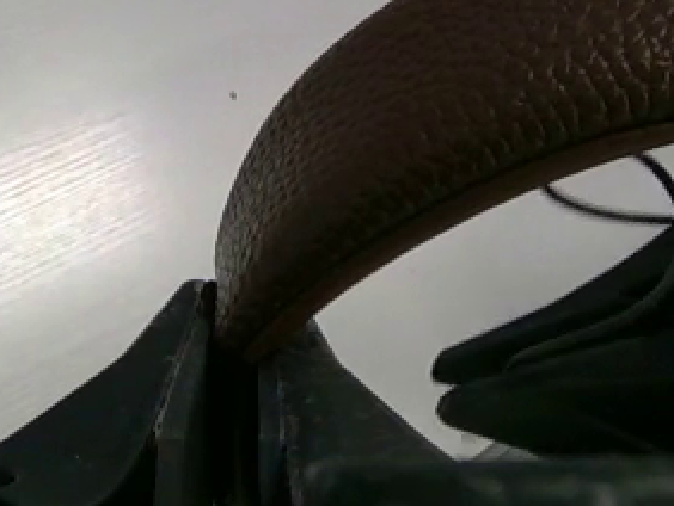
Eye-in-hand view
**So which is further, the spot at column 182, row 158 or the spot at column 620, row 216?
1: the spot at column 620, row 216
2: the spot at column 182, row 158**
1

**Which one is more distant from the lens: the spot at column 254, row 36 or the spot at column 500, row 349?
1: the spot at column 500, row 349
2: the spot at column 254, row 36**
2

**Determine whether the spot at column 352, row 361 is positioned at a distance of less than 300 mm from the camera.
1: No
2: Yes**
1

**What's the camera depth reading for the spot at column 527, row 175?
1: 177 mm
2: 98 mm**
2

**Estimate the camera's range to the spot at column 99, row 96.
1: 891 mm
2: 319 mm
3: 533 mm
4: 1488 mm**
3

